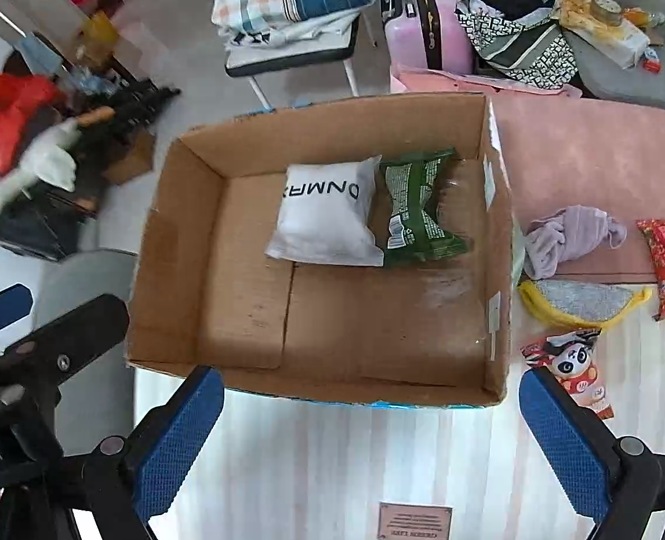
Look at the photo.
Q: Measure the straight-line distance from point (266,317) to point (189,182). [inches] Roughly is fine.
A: 7 inches
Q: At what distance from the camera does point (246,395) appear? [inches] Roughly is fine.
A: 15 inches
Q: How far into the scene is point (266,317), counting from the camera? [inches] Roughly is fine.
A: 15 inches
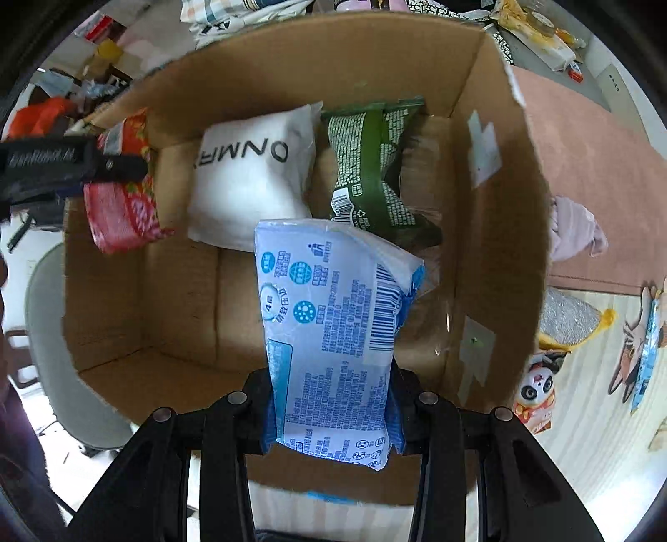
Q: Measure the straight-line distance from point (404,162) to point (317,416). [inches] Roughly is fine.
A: 7 inches
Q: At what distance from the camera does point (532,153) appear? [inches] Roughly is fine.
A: 3 inches
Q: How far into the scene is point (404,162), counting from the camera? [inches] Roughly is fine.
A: 7 inches
